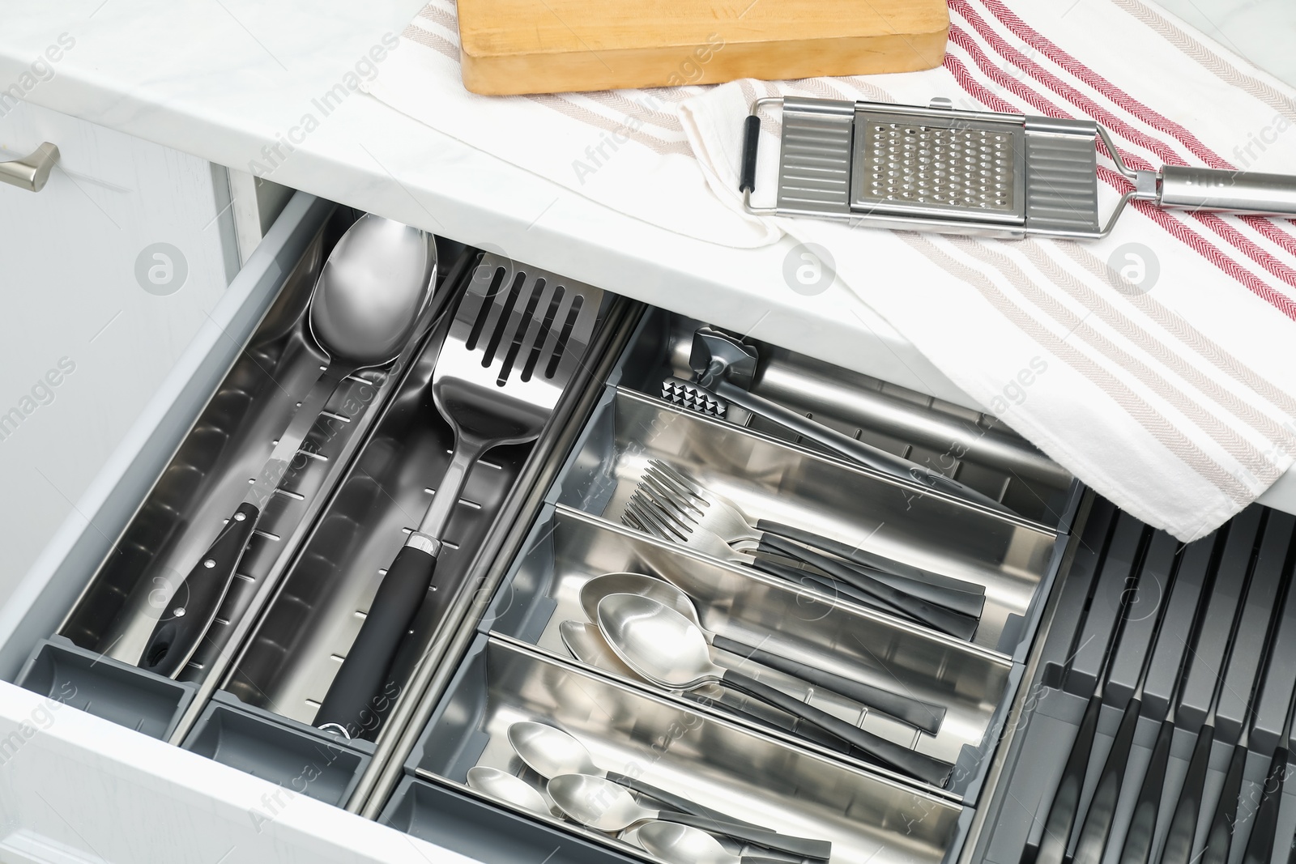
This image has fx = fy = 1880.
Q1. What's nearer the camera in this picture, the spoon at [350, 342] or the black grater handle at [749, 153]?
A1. The black grater handle.

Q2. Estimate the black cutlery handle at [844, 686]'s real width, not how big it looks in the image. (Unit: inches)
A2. 0.4 in.

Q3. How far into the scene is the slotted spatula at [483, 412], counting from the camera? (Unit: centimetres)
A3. 111.2 cm.

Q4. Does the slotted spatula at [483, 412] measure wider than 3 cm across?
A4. Yes.

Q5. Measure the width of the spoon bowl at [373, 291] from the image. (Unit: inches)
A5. 2.5 in.

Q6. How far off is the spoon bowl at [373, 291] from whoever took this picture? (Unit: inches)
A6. 44.4 in.

